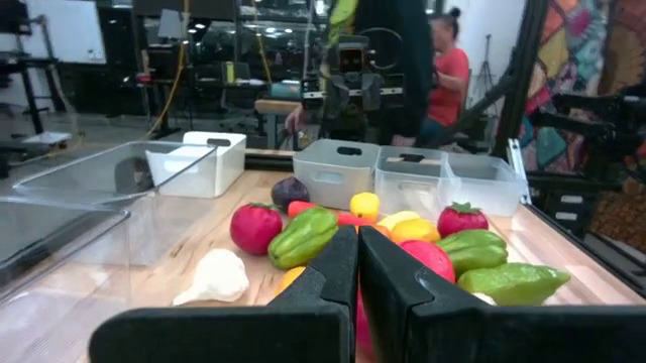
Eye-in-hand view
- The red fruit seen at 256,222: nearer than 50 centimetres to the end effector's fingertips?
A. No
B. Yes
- B
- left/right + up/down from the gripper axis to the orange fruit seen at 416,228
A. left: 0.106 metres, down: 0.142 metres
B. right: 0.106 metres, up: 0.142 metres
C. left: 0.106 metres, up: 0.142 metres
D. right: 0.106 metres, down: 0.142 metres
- D
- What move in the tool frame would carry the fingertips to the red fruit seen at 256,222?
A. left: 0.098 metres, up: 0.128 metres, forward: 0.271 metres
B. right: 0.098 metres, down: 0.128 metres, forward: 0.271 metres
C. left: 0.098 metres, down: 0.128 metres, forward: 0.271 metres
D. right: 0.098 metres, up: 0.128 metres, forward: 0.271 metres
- C
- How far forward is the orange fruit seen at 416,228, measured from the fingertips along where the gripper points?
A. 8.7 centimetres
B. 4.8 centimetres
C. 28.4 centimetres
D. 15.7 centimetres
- C
